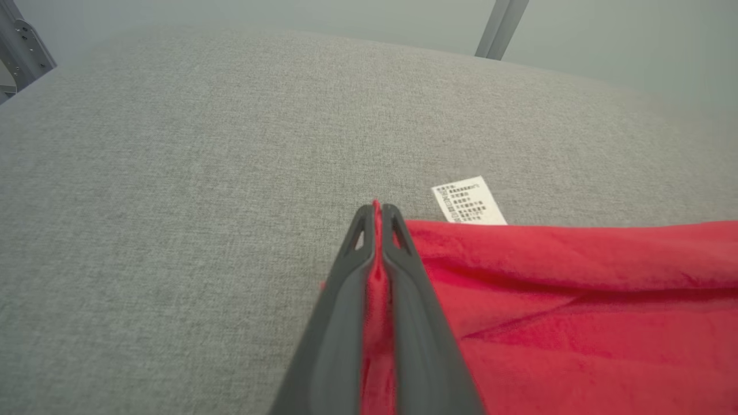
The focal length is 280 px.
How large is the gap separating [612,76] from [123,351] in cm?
100.4

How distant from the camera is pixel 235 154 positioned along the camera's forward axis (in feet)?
0.57

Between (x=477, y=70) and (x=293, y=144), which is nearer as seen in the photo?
(x=293, y=144)

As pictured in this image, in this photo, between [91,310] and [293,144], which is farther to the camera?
[293,144]

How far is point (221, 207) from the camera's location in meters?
0.15

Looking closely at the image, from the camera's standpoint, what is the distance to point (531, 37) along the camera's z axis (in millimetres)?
632

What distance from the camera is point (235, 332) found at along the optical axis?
11.3 centimetres

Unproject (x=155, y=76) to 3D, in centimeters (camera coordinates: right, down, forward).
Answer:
(-17.4, -9.8, 22.1)

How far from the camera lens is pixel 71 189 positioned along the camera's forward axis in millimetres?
144

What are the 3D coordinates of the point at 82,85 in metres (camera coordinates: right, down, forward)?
(-0.228, -0.089, 0.210)

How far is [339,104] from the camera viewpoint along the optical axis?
0.22 metres

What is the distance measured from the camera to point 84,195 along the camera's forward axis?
14.2 cm

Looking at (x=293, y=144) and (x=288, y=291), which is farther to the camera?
(x=293, y=144)

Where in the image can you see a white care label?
(468, 202)

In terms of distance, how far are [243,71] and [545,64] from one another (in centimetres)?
72.8

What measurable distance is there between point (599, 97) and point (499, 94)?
0.15 metres

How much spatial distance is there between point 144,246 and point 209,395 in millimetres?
75

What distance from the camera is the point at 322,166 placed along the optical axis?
17.4 cm
